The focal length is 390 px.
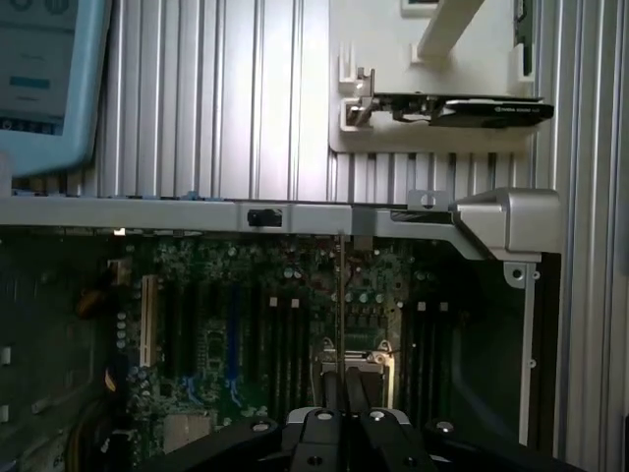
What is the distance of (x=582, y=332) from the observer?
38.6cm

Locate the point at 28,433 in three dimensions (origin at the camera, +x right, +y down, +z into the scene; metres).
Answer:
(-0.206, 0.139, 0.276)

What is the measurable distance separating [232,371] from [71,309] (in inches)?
5.99

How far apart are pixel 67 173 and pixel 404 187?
13.47 inches

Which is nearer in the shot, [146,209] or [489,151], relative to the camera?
[146,209]

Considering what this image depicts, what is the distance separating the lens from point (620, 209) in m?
0.383

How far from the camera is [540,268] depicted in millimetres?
218

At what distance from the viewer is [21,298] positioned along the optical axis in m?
0.264

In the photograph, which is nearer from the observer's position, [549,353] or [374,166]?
[549,353]

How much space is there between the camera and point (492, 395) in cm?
28.6

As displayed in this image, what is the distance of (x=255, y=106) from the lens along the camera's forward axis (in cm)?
39.0

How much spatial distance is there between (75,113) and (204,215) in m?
0.236

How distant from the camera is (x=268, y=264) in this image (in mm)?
375

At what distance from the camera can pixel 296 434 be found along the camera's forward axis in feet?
0.342

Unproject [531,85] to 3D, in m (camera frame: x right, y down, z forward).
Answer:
(0.205, -0.147, 0.361)

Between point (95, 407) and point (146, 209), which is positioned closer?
point (146, 209)

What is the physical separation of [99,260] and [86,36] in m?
0.210
